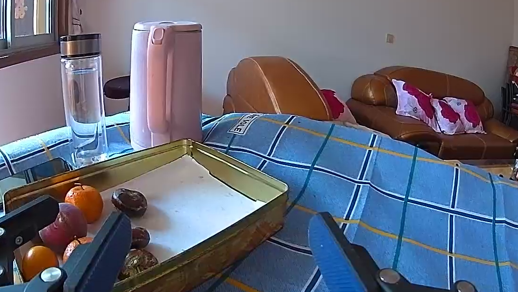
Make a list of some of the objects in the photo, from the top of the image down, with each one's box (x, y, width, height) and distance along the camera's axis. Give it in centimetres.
pink electric kettle: [130, 22, 72, 128]; 41.3 cm
clear glass bottle: [60, 34, 48, 133]; 38.4 cm
brown leather sofa: [223, 57, 110, 63]; 137.6 cm
pink floral pillow: [392, 79, 48, 53]; 199.6 cm
pink floral pillow: [321, 89, 36, 35]; 190.2 cm
pink floral pillow: [431, 98, 35, 37]; 190.8 cm
orange tangerine: [64, 185, 39, 39]; 29.7 cm
dark brown chestnut: [111, 188, 37, 29]; 31.1 cm
dark brown chestnut: [131, 227, 19, 22]; 26.0 cm
dark brown chestnut: [118, 249, 41, 31]; 22.8 cm

